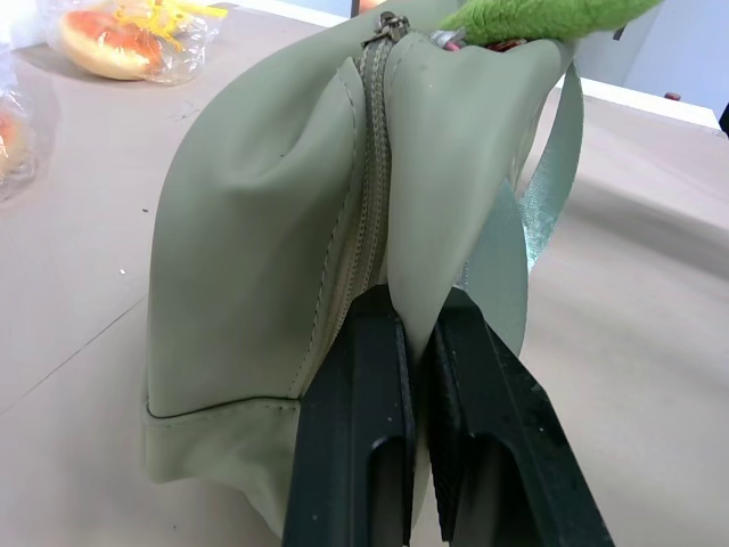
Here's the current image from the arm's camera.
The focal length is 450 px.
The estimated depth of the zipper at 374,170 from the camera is 9 centimetres.
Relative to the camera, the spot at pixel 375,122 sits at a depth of 9 centimetres.
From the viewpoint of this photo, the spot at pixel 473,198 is 7 centimetres away.
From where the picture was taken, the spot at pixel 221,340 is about 10 centimetres away.
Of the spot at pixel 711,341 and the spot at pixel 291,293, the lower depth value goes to the spot at pixel 291,293.
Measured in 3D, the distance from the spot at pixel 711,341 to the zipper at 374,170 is 29 centimetres.
